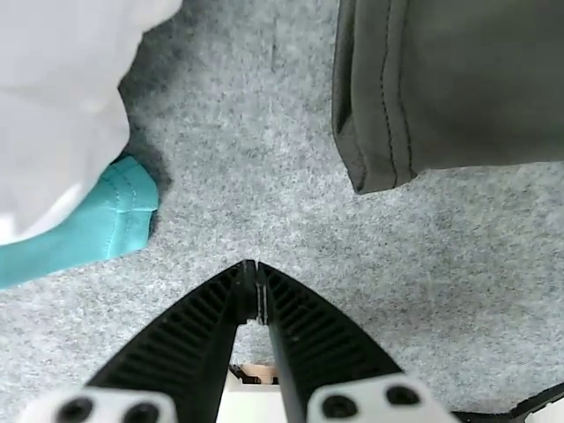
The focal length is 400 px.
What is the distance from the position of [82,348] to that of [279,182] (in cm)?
14.8

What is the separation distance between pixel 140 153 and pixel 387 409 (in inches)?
4.85

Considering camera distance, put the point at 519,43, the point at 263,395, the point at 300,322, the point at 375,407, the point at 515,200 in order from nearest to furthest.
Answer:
1. the point at 375,407
2. the point at 300,322
3. the point at 519,43
4. the point at 515,200
5. the point at 263,395

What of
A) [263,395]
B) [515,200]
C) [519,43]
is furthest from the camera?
[263,395]

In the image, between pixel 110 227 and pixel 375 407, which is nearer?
pixel 375 407

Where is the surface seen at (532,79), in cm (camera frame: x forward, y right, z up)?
(13.4, 8.7, 4.2)

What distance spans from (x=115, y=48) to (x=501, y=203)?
15.5 centimetres

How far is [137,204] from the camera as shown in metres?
0.150

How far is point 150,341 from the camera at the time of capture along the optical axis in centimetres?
9.2

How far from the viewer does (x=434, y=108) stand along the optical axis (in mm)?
138

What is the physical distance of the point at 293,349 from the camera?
9.0cm

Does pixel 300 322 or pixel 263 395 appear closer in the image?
pixel 300 322

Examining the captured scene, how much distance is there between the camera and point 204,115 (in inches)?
5.78

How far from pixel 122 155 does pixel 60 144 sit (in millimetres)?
64

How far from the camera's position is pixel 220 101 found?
144 millimetres

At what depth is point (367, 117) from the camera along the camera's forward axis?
0.122m

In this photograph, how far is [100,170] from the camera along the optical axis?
11.4 cm

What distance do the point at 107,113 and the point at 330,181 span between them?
0.086 metres

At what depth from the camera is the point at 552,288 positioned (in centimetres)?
19.4

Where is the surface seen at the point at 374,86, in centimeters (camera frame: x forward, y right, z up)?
(11.8, 3.0, 3.5)

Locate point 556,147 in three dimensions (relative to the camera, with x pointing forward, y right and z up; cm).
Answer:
(14.6, 10.4, 2.2)

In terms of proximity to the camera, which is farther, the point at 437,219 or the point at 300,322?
the point at 437,219

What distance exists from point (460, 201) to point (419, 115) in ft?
0.163
